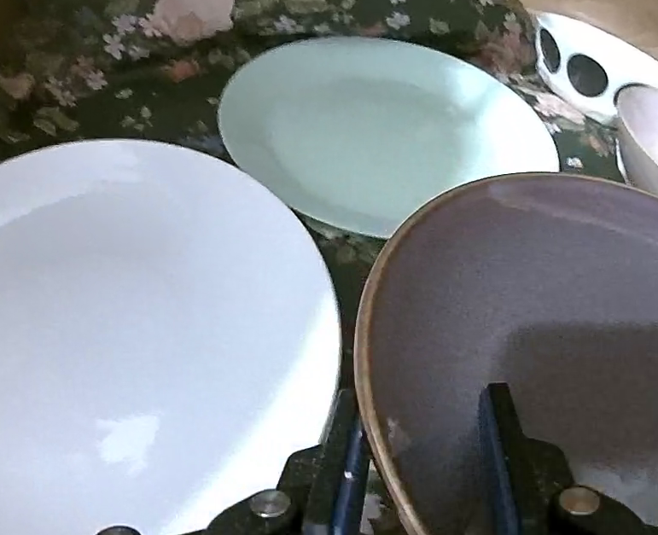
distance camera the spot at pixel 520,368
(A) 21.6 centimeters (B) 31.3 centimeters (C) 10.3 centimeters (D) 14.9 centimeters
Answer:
D
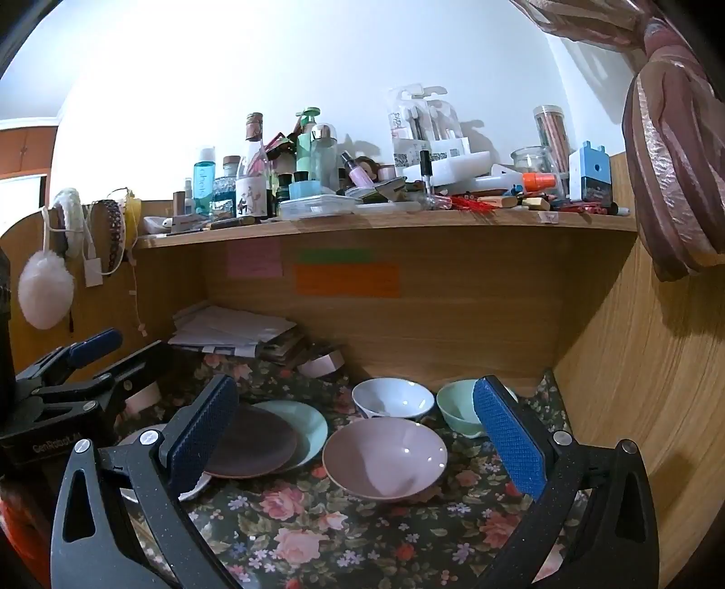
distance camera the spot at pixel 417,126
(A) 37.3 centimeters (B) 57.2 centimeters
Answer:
A
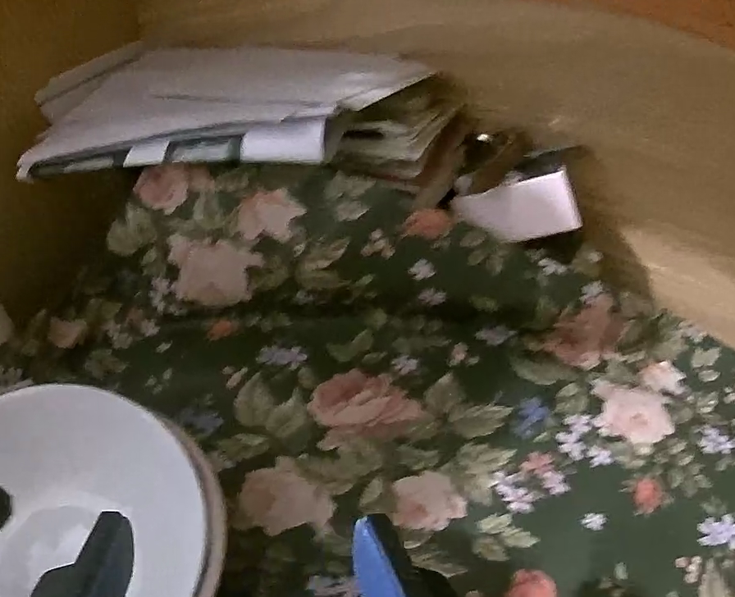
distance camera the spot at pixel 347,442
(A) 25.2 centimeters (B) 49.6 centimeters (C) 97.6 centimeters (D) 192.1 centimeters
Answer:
A
